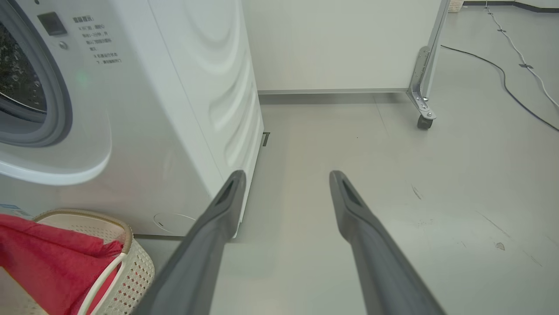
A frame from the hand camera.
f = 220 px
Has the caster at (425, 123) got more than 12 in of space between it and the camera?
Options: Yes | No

Yes

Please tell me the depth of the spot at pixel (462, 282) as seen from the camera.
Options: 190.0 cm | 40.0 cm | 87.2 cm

40.0 cm

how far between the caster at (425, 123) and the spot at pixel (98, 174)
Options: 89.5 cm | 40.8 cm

89.5 cm

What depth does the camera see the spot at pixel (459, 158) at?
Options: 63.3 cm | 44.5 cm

63.3 cm

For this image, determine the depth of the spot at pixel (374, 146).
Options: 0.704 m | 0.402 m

0.704 m

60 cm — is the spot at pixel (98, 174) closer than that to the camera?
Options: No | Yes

Yes

